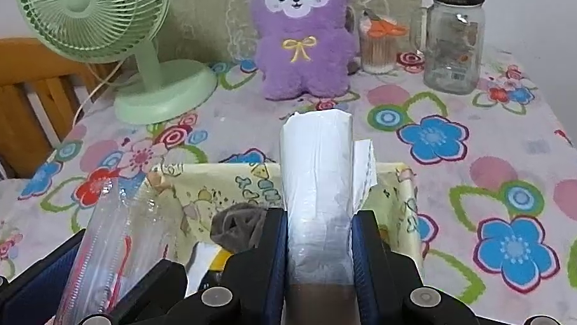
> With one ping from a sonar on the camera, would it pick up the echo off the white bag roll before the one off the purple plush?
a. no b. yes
b
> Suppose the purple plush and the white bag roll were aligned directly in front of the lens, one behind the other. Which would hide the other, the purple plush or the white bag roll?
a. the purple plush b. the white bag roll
b
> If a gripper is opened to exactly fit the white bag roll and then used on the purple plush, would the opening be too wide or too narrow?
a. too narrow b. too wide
a
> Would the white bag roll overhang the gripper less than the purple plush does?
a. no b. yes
b
